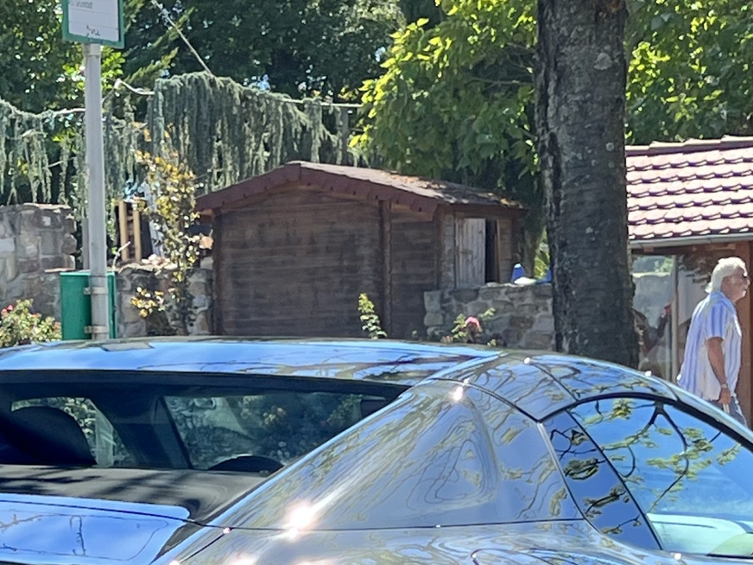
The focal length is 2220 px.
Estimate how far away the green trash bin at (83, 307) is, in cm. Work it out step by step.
Edge pixels: (83, 270), (83, 340)
Real size ≈ 32.4 cm
Size in pixels = 340 - 270 = 70 px
Distance from the camera = focal length · real size / size in pixels = 2220 · 32.4 / 70 = 1027.5 cm
